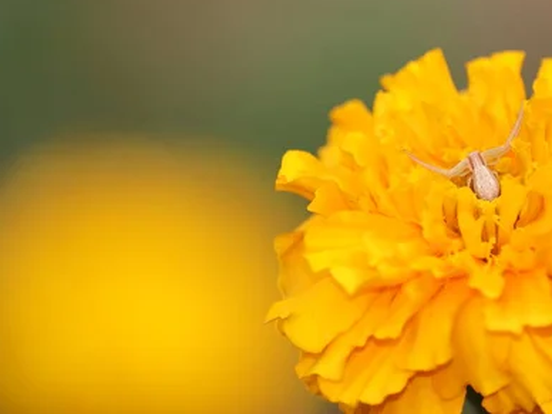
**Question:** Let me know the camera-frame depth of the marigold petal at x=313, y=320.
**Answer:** Around 148 millimeters.

